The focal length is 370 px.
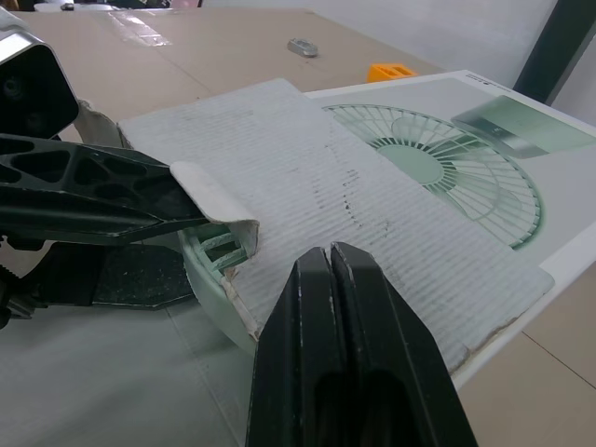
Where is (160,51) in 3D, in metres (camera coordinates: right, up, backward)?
(-0.172, 0.216, -0.445)

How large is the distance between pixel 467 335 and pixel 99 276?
0.157 meters

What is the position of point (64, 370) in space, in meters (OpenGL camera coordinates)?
(-0.099, -0.061, -0.152)

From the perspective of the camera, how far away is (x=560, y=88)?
574 mm

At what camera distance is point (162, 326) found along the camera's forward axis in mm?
173

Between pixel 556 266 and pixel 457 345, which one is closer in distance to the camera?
pixel 457 345

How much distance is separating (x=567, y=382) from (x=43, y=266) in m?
0.253

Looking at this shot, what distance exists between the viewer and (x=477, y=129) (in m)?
0.192

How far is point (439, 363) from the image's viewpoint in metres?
0.063

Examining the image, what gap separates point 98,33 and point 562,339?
1.885 feet

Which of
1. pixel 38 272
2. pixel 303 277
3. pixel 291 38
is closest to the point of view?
pixel 303 277

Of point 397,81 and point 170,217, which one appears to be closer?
point 170,217

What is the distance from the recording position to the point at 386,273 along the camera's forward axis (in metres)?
0.109

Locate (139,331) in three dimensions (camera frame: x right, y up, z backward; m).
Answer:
(-0.075, -0.049, -0.170)

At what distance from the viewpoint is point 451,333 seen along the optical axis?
9.6cm

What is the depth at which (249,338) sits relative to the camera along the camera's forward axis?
0.097 meters

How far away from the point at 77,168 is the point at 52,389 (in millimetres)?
107

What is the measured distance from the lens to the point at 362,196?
0.435 feet

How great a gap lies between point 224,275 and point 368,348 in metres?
0.054

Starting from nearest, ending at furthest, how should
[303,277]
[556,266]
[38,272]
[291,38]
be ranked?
[303,277], [556,266], [38,272], [291,38]

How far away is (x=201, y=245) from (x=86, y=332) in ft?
0.330

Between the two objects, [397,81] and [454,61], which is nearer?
[397,81]

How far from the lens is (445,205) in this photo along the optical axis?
133mm
